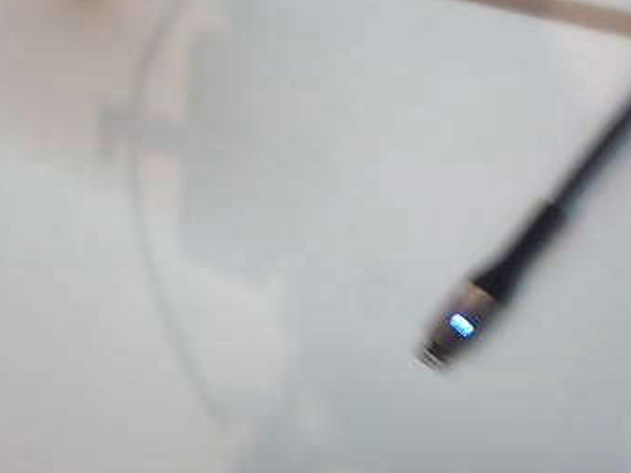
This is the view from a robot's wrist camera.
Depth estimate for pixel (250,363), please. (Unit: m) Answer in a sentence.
Along the camera's viewing axis, pixel (250,363) is 0.248 m out.
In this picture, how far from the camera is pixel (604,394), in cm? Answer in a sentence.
In this image, the depth of pixel (604,394) is roughly 19.4 cm.
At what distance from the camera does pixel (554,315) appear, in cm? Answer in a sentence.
The range from the camera to pixel (554,315) is 19.7 cm.
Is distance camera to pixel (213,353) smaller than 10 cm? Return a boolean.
false
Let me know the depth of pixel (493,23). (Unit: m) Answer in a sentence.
Looking through the camera, pixel (493,23) is about 0.196 m away.
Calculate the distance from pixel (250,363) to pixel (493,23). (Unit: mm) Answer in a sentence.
Taking depth into account, pixel (250,363) and pixel (493,23) are 118 mm apart.
